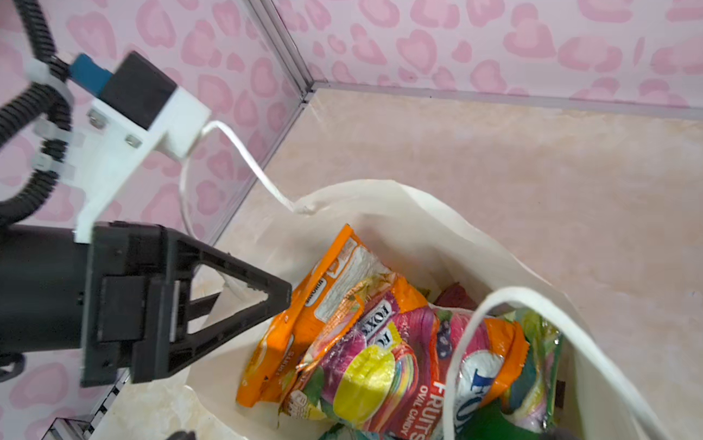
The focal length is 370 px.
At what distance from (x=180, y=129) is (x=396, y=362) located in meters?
0.18

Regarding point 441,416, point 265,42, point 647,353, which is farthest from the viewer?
point 265,42

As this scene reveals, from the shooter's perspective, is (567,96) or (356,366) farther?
(567,96)

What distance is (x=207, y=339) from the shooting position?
0.19 metres

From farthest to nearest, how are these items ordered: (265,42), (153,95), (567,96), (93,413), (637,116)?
(265,42) → (93,413) → (567,96) → (637,116) → (153,95)

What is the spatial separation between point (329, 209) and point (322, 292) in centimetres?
5.4

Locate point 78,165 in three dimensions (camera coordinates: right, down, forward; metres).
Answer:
(-0.130, -0.023, 0.181)

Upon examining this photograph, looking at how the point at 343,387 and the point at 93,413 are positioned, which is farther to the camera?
the point at 93,413

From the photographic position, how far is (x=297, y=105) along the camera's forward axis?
2.793ft

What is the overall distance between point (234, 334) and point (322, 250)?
0.312ft

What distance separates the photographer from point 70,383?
0.59 metres

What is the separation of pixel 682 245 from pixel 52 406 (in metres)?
0.89

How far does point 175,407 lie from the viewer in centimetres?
51.5

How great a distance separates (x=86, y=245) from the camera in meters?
0.18

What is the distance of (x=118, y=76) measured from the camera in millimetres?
184

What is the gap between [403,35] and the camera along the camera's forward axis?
2.003 ft

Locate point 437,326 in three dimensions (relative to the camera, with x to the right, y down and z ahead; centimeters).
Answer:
(5.6, 6.5, 23.0)

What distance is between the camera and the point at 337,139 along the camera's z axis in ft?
2.20

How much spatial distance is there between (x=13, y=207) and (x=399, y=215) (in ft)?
0.67

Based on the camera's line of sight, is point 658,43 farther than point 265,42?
No

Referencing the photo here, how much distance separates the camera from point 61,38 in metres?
0.51

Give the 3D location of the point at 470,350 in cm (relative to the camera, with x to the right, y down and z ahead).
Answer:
(7.3, 7.5, 21.5)

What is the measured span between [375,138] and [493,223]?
0.26 m
